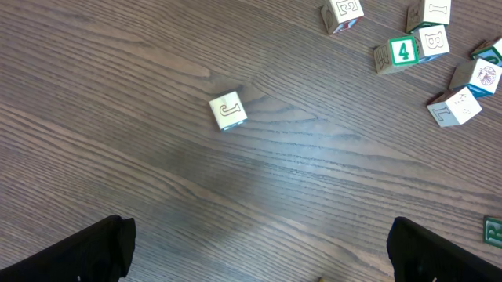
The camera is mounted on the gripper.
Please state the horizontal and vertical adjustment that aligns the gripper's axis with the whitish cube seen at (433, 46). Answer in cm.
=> To line the gripper up with the whitish cube seen at (433, 46) in its own frame, it should move 19.5 centimetres to the right and 4.5 centimetres up.
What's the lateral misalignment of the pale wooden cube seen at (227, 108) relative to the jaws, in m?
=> The off-center distance of the pale wooden cube seen at (227, 108) from the gripper centerline is 0.024 metres to the left.
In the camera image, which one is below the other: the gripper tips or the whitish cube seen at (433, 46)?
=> The gripper tips appear below the whitish cube seen at (433, 46) in the camera image.
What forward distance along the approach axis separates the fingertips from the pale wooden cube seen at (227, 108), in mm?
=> The approach-axis offset between the TCP and the pale wooden cube seen at (227, 108) is 174 millimetres.
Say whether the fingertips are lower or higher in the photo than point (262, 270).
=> In the photo, the fingertips appear higher than point (262, 270).
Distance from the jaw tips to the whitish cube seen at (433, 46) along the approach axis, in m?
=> The whitish cube seen at (433, 46) lies ahead of the gripper tips, along the gripper axis, by 0.218 metres.
